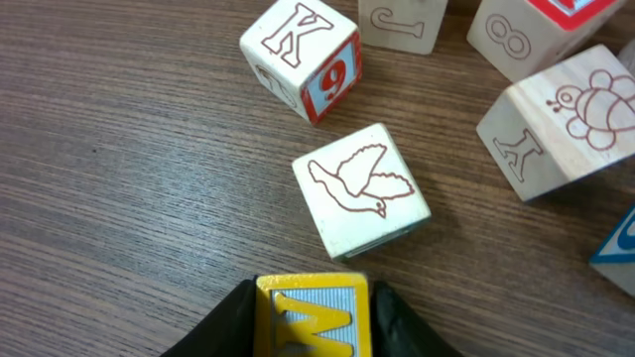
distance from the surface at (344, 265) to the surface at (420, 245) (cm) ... 3
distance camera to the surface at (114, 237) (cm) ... 13
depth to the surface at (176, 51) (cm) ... 15
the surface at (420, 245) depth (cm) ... 11
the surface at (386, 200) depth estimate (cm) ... 9
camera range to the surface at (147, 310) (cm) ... 12
